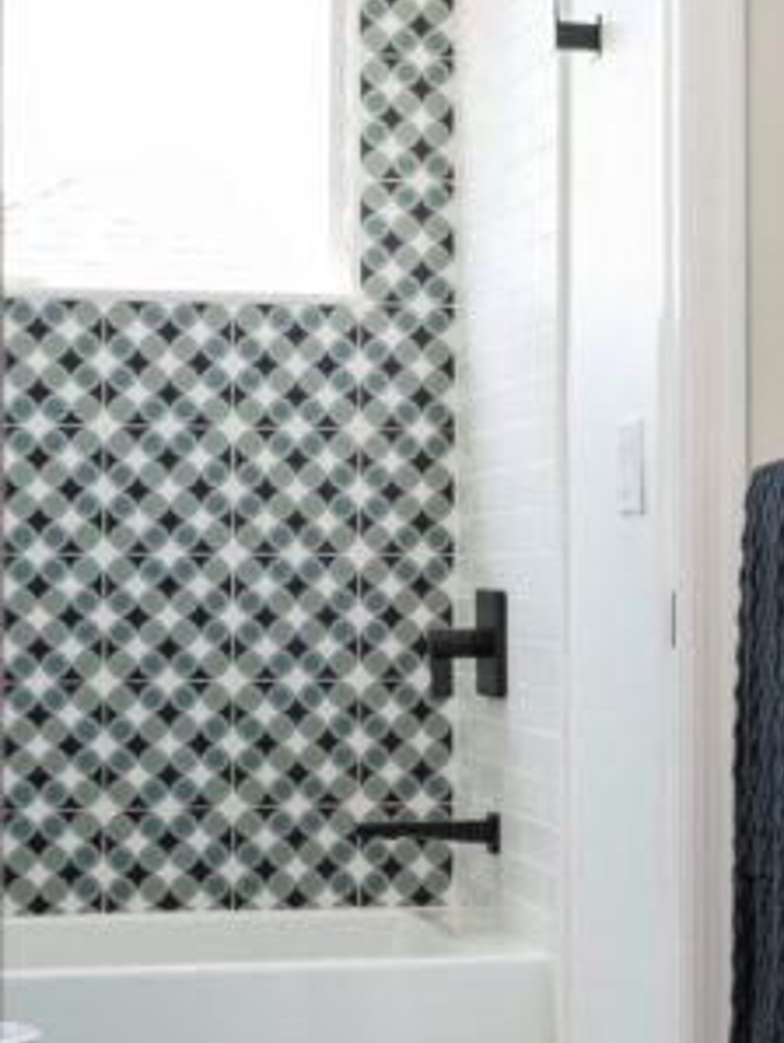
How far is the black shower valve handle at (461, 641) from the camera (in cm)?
455.5
